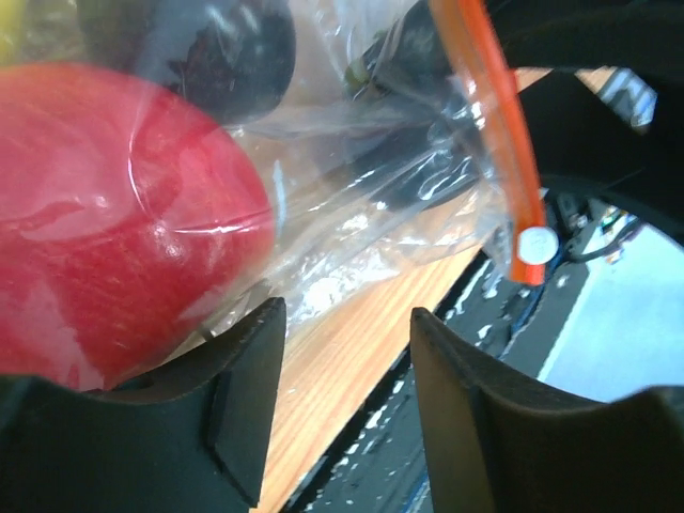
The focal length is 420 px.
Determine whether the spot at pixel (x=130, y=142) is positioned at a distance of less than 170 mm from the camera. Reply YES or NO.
YES.
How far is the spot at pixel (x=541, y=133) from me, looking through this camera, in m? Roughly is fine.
0.18
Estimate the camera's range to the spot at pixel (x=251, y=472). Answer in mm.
100
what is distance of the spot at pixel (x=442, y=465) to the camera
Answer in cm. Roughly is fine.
9
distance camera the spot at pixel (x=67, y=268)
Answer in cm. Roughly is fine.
9
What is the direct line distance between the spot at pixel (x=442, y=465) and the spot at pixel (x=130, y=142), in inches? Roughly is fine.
4
